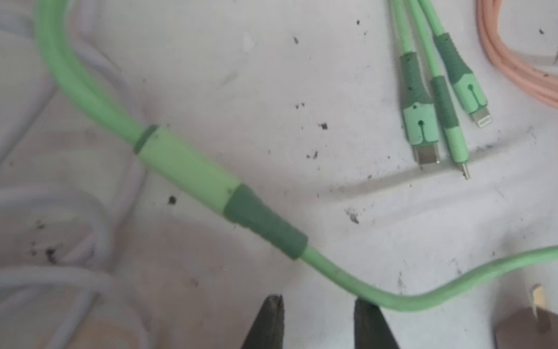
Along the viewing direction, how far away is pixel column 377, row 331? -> 8.2 cm
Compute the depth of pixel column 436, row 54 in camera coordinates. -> 13.2 cm
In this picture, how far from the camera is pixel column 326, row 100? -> 12.0 cm
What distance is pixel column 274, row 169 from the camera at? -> 11.5 cm
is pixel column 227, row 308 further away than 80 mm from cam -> yes
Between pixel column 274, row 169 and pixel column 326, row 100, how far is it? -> 2.9 cm
